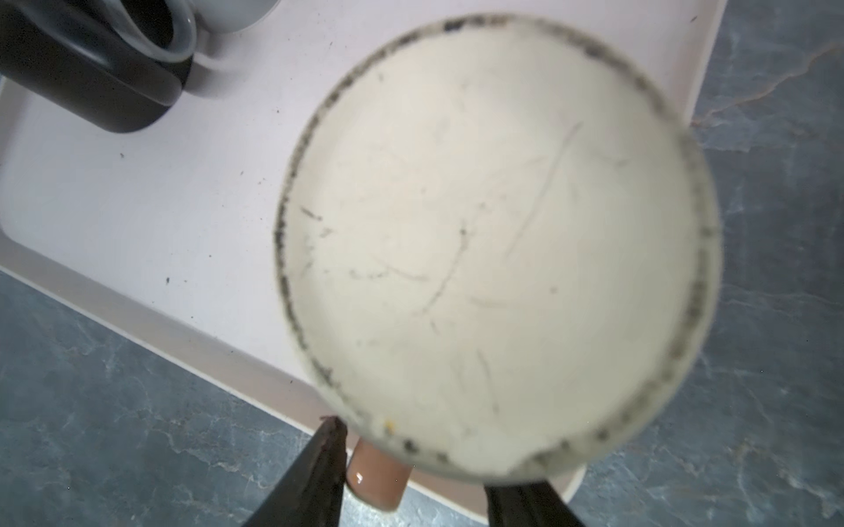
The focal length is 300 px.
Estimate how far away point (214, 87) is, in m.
0.172
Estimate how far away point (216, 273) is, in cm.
16.3
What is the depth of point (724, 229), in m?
0.125
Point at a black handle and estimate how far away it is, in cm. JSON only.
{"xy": [63, 23], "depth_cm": 11.9}
